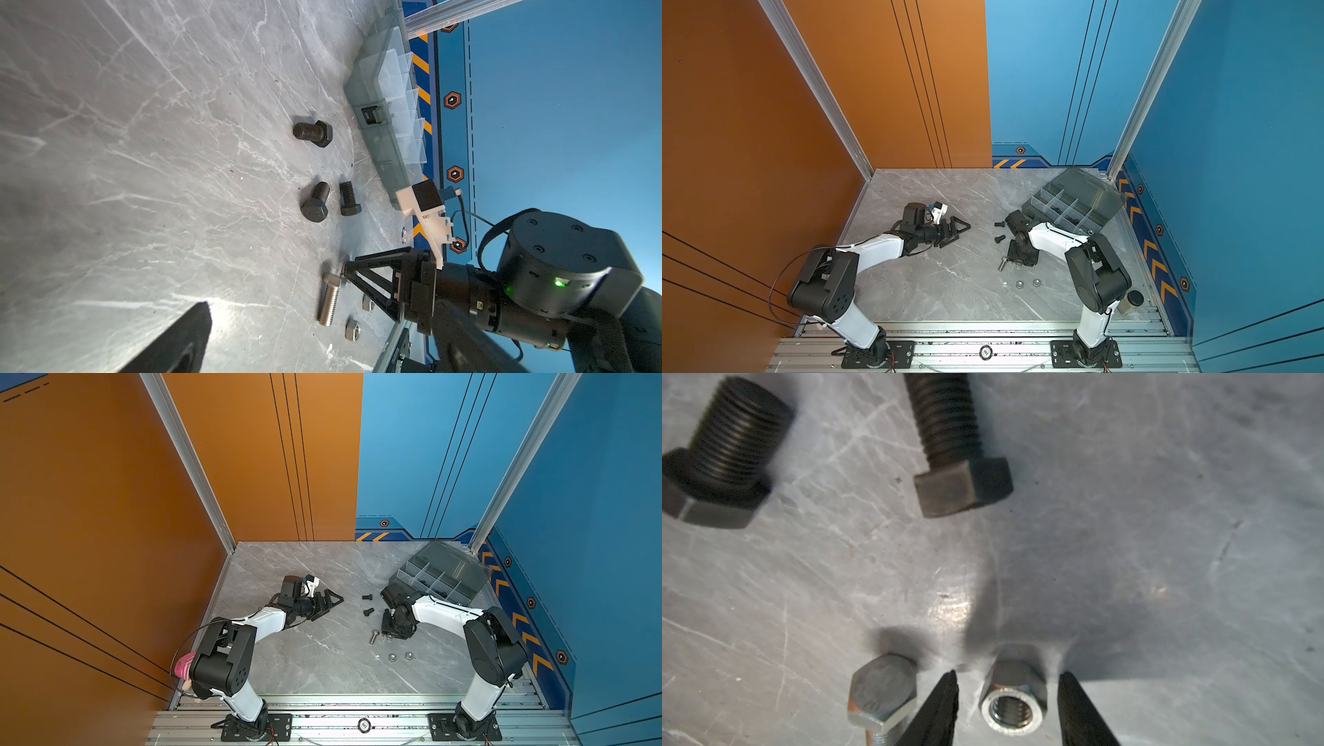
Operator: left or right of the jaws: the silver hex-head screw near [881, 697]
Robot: left
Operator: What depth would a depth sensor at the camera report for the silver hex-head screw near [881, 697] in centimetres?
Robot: 9
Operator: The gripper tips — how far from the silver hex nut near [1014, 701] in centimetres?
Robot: 1
